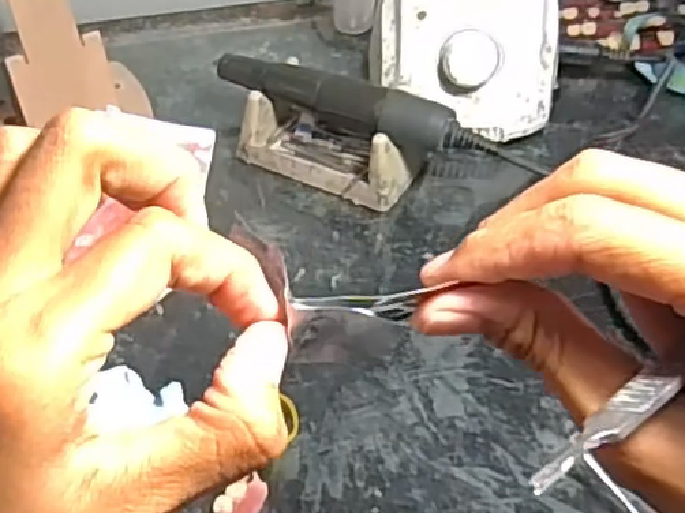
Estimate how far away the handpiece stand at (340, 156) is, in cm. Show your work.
Endpoints: (240, 121), (412, 184)
Actual size ≈ 10.5 cm
Size in the image = √((412 - 240)² + (184 - 121)²) = 183 px
Focal length ≈ 830 px
Distance = focal length × actual size / size in the image = 830 × 10.5 / 183 = 47.6 cm
